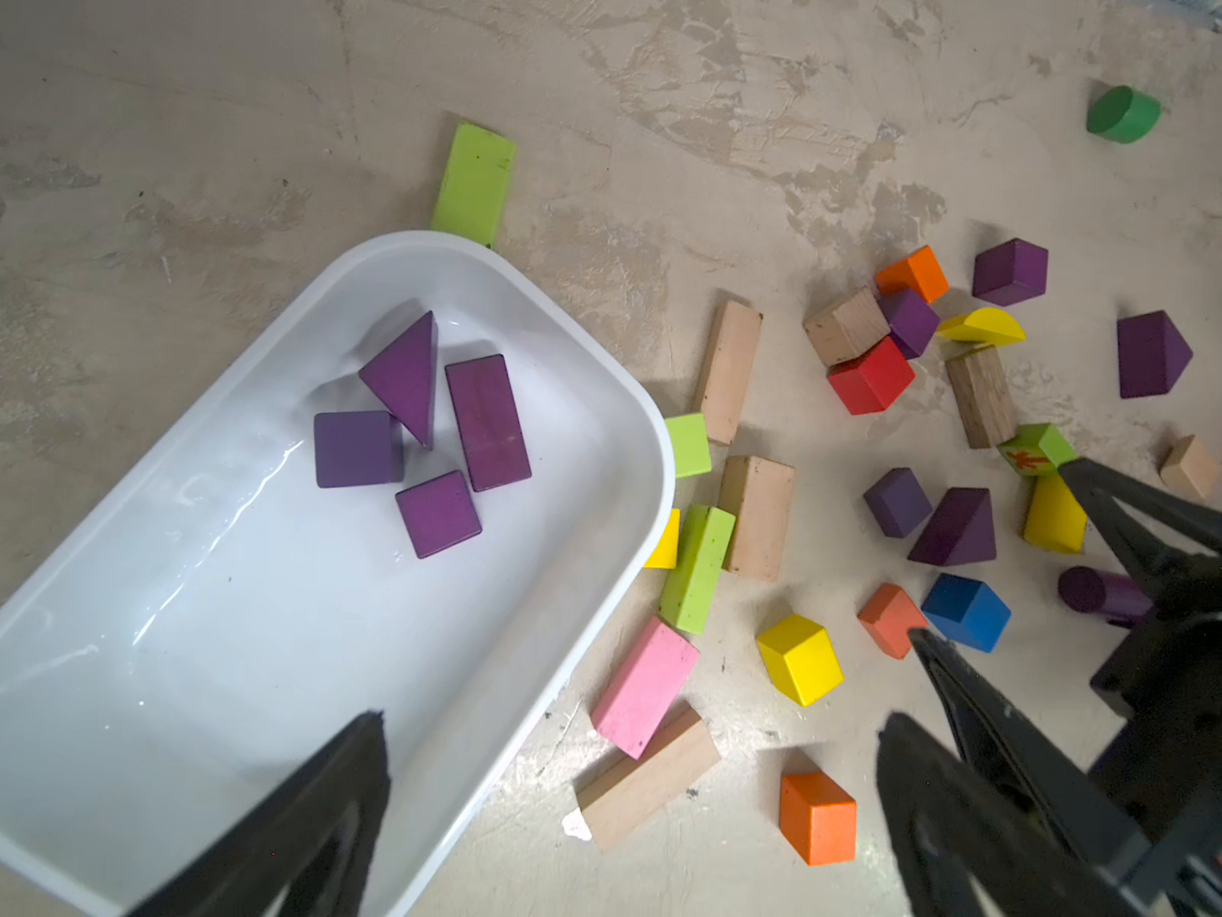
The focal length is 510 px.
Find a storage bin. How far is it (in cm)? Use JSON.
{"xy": [204, 635], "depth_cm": 22.2}
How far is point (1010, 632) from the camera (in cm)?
34.6
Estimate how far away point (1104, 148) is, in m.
0.385
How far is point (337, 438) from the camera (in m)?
0.214
